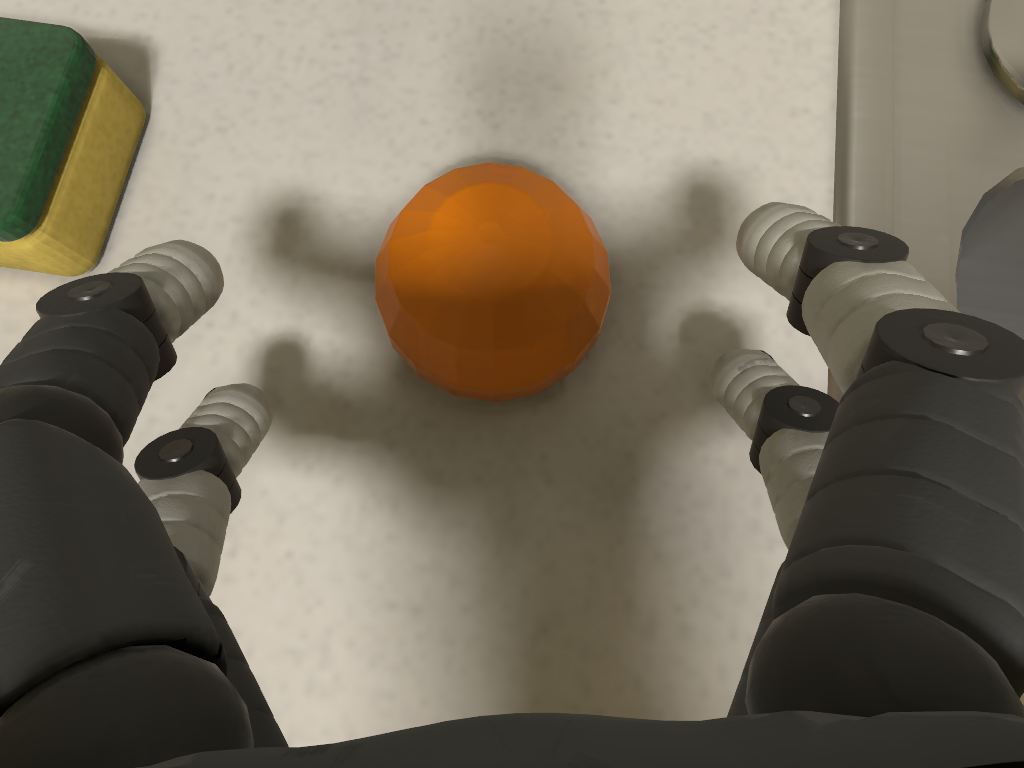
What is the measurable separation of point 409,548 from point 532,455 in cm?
4.3

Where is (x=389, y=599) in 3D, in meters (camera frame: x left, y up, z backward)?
(0.034, -0.059, -0.159)

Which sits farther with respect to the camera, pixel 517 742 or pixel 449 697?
pixel 449 697

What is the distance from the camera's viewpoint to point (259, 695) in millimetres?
84

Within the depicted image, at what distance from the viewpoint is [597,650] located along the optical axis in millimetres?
157

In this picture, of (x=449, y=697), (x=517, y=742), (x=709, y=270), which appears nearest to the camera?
(x=517, y=742)

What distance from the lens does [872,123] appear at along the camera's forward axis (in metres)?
0.19

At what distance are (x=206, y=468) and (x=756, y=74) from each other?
0.21 meters

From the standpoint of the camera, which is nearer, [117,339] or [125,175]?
[117,339]

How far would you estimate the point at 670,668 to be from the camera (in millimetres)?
156

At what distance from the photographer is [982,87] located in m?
0.19

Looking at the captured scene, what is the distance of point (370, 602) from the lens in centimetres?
15.9

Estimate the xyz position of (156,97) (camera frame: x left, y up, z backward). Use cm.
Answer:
(12.0, 9.7, -19.5)

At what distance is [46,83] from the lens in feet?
0.52

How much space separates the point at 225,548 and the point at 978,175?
0.26m

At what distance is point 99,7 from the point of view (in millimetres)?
203

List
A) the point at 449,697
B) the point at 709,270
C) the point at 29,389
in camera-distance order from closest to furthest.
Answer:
1. the point at 29,389
2. the point at 449,697
3. the point at 709,270

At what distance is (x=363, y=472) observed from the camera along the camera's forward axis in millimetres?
167

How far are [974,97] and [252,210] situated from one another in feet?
0.79

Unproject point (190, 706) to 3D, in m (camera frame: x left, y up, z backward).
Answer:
(0.024, -0.024, -0.043)

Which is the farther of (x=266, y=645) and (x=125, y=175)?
(x=125, y=175)

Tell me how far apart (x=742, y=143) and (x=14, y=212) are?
0.21m

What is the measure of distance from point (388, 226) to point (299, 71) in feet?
0.22
